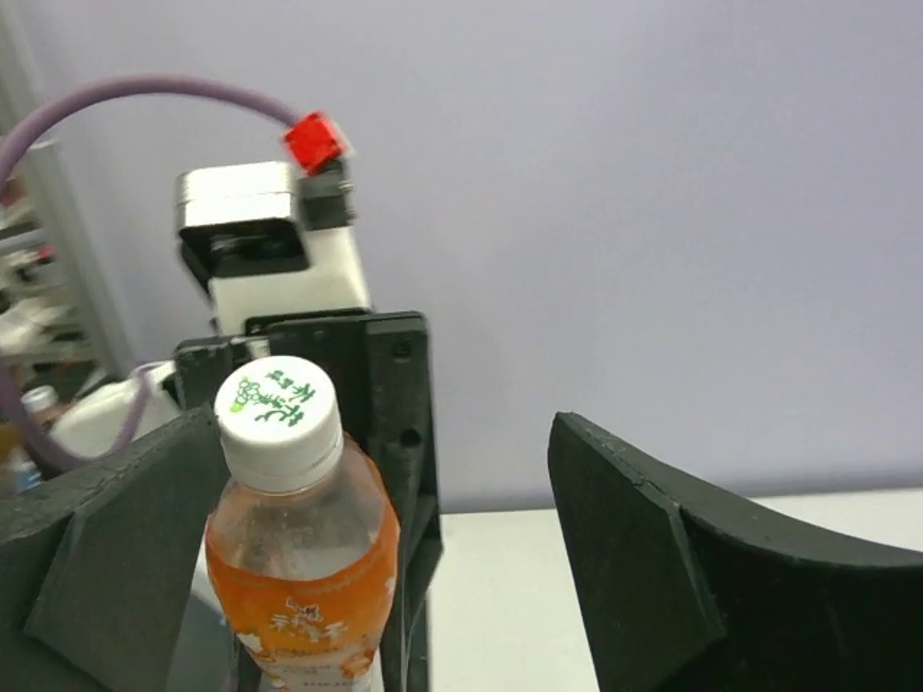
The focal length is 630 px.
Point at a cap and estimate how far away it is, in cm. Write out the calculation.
Pixel: (274, 404)
Edge pixels: (264, 358), (295, 489)
Span in pixels = sqrt((295 - 264)**2 + (489 - 358)**2) = 135 px
Actual span ~ 3.4 cm
Depth = focal length * actual span / span in pixels = 630 * 3.4 / 135 = 15.9 cm
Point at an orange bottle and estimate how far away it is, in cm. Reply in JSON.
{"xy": [303, 526], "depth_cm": 16.6}
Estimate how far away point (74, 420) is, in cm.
47.5
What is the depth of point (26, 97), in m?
0.55
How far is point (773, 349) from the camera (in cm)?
70.0
